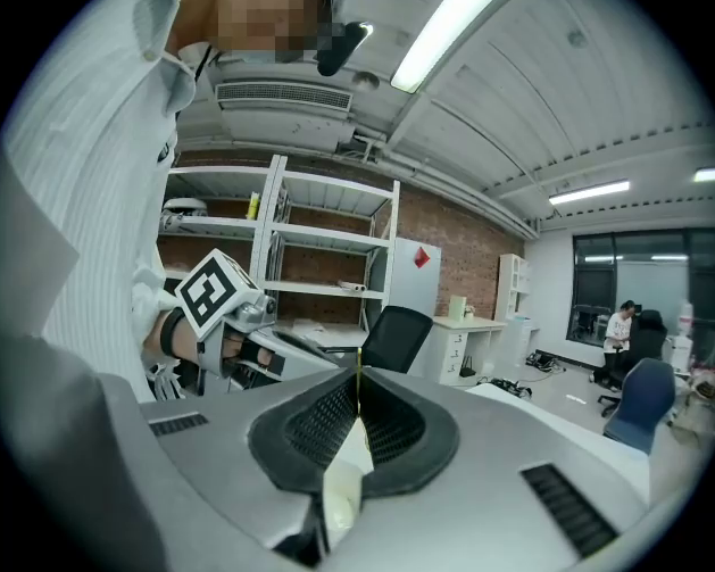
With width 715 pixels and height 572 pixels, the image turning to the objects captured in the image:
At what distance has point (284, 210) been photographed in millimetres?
1653

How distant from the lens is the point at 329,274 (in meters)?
1.907

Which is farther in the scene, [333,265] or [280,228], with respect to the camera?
[333,265]

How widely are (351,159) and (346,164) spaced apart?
162 mm

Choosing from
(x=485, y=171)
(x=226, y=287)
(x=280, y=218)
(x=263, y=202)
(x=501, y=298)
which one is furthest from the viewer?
(x=501, y=298)

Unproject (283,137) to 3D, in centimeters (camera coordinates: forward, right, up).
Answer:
(142.6, -80.5, 160.9)

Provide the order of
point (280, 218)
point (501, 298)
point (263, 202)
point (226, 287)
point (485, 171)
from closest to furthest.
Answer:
1. point (226, 287)
2. point (263, 202)
3. point (280, 218)
4. point (485, 171)
5. point (501, 298)

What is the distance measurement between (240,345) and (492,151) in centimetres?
288.7

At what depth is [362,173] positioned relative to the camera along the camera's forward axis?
1.951 metres

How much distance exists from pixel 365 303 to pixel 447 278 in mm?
1331

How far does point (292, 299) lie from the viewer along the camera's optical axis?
1.810 meters

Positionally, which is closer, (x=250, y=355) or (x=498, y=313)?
(x=250, y=355)

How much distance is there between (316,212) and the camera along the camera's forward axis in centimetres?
181.8

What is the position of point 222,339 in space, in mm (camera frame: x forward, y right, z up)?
(133, -126, -50)

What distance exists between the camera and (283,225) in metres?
1.134

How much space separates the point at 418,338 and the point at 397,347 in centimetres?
14.7

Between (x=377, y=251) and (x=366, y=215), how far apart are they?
50.6 centimetres

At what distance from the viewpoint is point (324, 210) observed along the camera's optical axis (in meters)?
1.806

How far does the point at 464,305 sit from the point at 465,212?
62.09 inches

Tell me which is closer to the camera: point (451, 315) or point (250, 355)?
point (250, 355)

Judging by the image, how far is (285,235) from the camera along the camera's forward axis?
1.412 metres

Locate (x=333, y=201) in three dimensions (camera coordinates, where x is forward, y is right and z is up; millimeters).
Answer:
(1615, -241, 846)

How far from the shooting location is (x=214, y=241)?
1.517 m
